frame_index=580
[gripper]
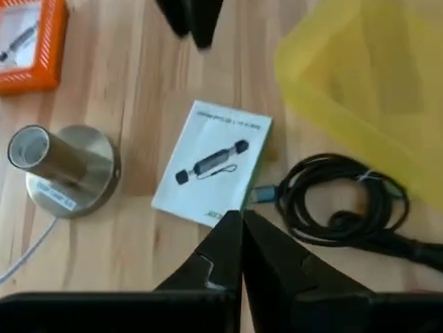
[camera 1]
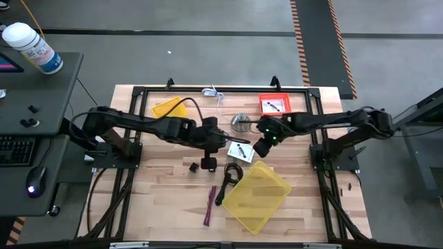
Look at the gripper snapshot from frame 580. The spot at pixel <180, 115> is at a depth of 360 mm.
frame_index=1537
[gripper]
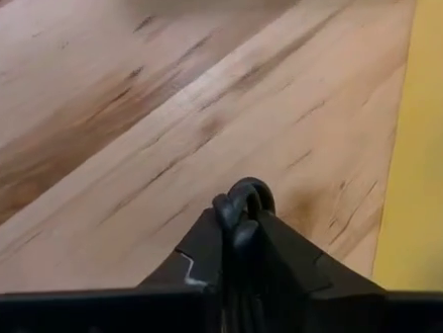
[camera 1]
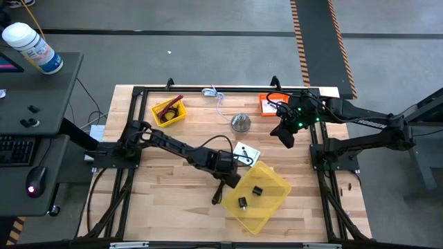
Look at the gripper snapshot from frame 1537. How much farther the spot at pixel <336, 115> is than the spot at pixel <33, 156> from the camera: 37 mm.
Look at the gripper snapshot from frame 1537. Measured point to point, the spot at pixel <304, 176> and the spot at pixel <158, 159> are 58 mm apart.
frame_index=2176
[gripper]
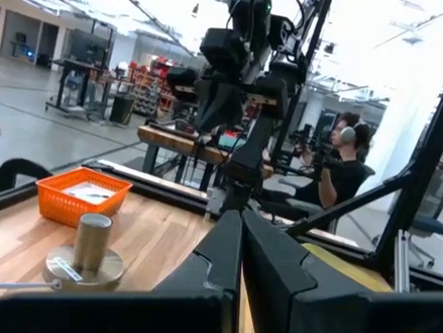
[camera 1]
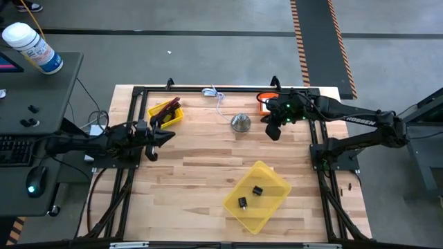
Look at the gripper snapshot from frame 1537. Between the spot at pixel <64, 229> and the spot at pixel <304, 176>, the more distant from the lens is the spot at pixel <304, 176>.
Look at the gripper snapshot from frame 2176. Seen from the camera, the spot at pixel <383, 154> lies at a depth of 3809 mm.
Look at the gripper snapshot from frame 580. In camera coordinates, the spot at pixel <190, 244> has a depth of 316 mm.
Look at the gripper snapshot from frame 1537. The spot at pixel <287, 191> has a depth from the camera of 128 mm.
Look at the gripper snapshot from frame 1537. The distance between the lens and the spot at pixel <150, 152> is 108 mm.
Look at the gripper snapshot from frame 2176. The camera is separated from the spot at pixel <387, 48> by 3910 mm.
